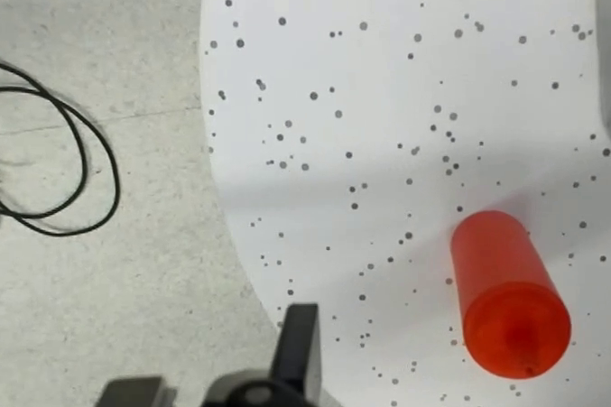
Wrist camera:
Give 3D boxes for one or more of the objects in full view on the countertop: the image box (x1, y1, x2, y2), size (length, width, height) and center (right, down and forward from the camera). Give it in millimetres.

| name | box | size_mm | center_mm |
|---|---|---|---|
| red plastic cup | [450, 211, 571, 379] | [32, 27, 94] | [71, 26, 236] |

